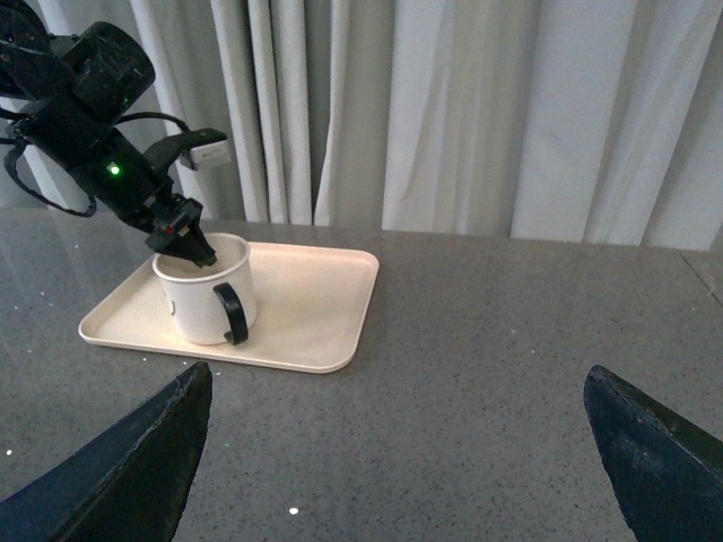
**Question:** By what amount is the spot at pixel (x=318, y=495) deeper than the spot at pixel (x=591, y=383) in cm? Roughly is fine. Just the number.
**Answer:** 23

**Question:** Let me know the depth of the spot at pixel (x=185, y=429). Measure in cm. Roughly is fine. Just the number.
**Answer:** 9

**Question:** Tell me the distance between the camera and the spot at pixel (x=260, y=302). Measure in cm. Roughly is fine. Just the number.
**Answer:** 53

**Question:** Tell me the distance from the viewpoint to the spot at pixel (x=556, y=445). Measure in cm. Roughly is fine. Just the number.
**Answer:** 36

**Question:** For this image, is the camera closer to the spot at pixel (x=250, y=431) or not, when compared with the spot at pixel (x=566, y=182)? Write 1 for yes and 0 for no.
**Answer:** 1

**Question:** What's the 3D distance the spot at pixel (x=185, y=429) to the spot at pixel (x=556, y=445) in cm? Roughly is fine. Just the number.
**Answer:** 35

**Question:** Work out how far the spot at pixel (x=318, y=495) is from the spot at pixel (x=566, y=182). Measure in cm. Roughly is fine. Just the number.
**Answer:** 48

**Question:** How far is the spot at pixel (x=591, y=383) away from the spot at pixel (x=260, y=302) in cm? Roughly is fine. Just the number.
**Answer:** 47

